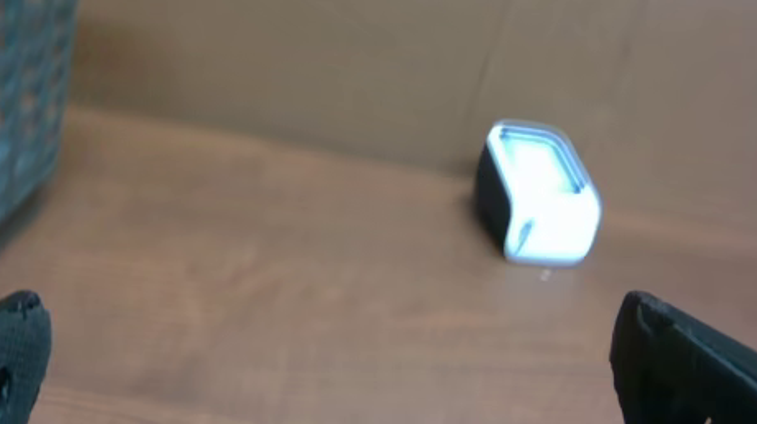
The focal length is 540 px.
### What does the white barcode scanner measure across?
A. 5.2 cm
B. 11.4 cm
B

